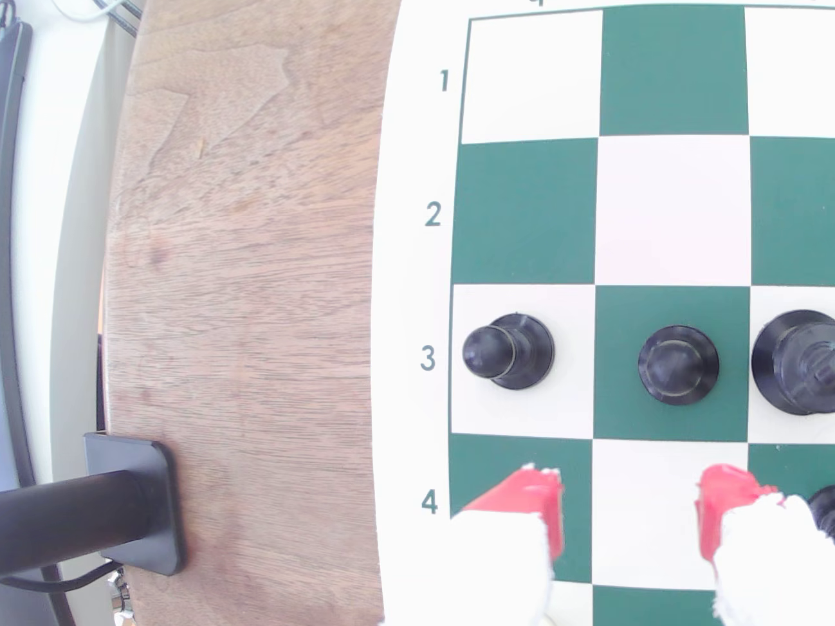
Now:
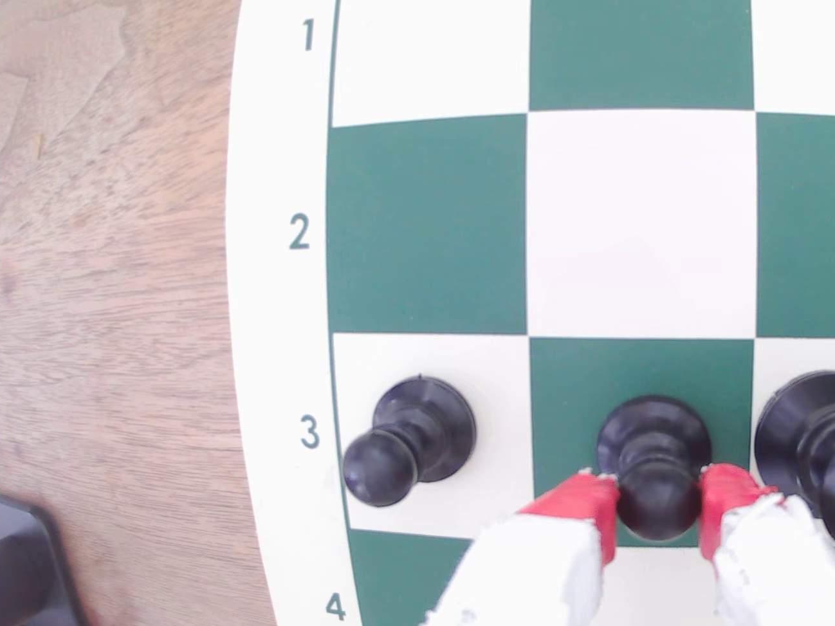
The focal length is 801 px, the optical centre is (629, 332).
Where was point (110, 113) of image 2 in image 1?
[274, 126]
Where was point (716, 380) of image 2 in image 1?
[724, 316]
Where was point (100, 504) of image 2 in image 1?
[226, 434]
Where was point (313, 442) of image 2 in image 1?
[430, 366]
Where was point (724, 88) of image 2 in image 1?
[732, 120]
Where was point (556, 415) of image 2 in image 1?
[612, 341]
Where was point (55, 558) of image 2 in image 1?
[168, 486]
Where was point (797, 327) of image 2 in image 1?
[780, 278]
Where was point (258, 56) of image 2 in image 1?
[405, 92]
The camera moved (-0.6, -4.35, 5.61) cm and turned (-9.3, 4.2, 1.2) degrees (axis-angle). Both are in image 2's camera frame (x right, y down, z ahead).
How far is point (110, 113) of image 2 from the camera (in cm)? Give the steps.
Match in image 1: (274, 126)
Lens distortion: too large to triangulate
Depth ≈ 13.6 cm
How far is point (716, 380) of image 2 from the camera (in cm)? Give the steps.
Match in image 1: (724, 316)
Lens distortion: small
Without the rotation = (724, 316) rotated by (9.3, -4.2, -1.2) degrees = (664, 183)
Parallax in y = 183 - 380 = -197 px
Pixels from centre = 183 - 332 = -149 px
Depth = (focal length · move down - pixels from centre · move ahead) / parallax = (801 · (-4.35) - (-149) · 5.61) / (-197) = (-3484.35 - (-835.89)) / (-197) = -2648.46 / (-197) = 13.4 cm
